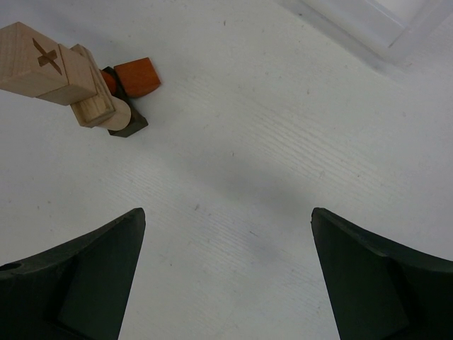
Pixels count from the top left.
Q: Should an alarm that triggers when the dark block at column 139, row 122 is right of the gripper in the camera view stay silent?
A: yes
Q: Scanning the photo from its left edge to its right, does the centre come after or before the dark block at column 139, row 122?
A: after
